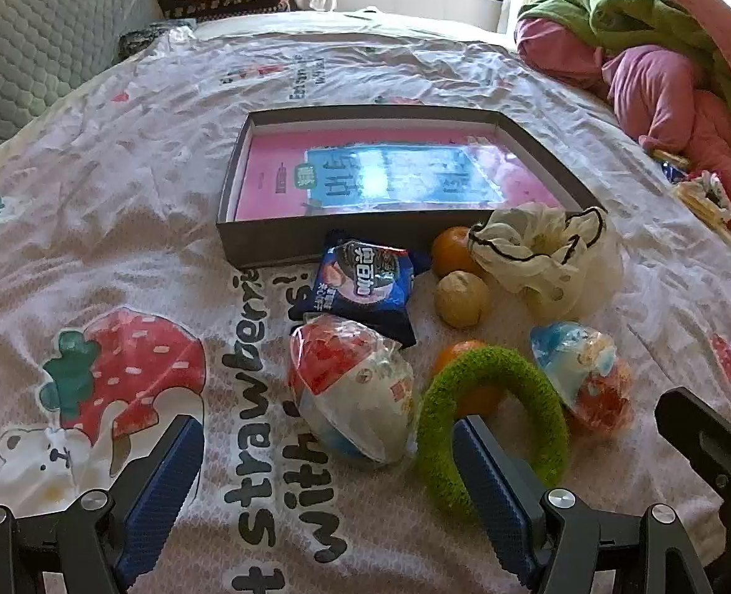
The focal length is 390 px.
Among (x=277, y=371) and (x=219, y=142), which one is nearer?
(x=277, y=371)

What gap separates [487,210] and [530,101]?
1.565 ft

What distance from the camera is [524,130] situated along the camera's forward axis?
38.5 cm

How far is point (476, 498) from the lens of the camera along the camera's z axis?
0.09 meters

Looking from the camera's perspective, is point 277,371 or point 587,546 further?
point 277,371

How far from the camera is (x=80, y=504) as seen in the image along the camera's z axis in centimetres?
5.8

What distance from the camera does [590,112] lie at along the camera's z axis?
64.3cm

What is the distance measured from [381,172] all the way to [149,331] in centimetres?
24.4

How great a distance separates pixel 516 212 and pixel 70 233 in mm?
356

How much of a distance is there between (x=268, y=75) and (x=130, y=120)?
240 mm

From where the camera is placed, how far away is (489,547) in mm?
136

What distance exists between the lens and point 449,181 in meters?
0.34

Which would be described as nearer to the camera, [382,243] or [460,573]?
[460,573]

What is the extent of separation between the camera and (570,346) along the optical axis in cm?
16.7

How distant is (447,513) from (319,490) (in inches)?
2.22

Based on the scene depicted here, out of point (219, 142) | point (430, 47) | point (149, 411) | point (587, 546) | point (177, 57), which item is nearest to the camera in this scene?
point (587, 546)

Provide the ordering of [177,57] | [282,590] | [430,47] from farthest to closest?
[430,47] → [177,57] → [282,590]

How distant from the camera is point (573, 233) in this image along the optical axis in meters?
0.22

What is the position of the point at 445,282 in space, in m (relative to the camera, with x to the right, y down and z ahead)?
(0.047, -0.009, 0.222)

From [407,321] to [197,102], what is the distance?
462 mm

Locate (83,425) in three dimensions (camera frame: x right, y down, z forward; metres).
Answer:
(-0.152, 0.069, 0.159)

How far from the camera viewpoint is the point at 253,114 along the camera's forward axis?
38.8 cm

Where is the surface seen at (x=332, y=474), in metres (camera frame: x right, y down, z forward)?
(-0.014, 0.079, 0.159)
